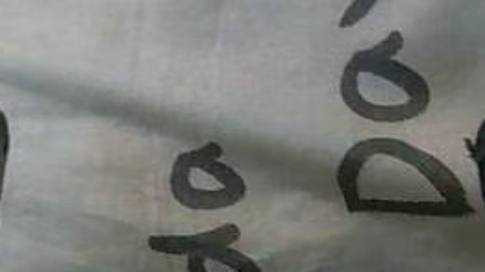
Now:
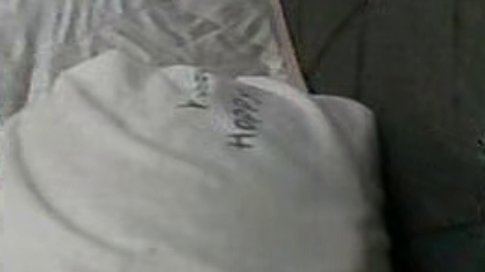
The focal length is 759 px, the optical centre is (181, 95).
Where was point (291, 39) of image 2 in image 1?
out of view
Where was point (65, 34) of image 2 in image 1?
out of view
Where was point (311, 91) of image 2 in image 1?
out of view
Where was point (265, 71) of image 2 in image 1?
out of view
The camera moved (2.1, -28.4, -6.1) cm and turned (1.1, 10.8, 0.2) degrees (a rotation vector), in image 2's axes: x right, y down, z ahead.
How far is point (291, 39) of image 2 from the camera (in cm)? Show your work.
Same point in image 1: out of view, so can't triangulate
Depth ≈ 97.2 cm
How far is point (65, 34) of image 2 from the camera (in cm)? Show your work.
Same point in image 1: out of view, so can't triangulate
Depth ≈ 95.9 cm
